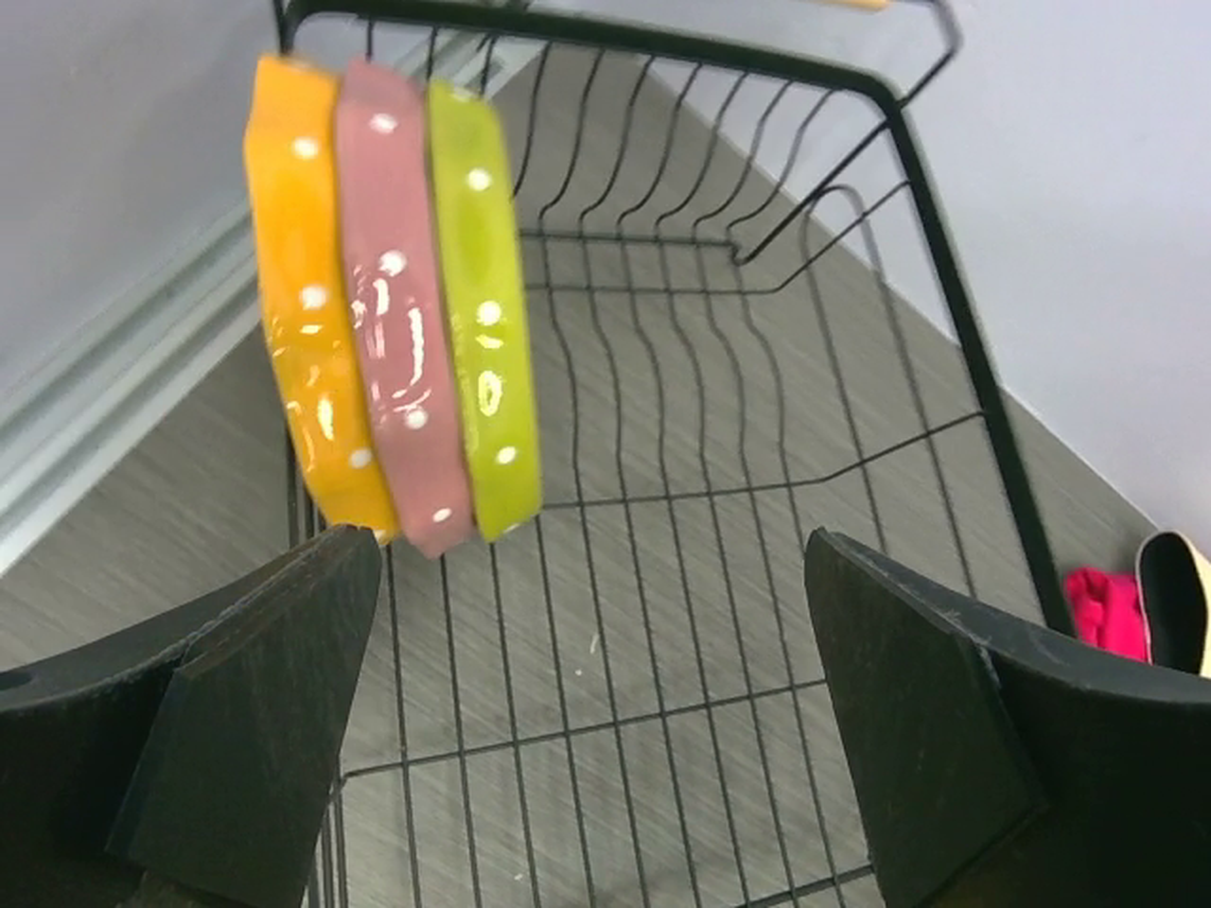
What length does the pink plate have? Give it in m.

0.173m

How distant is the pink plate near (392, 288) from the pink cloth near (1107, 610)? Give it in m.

0.561m

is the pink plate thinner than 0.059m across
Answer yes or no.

yes

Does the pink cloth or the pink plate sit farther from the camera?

the pink cloth

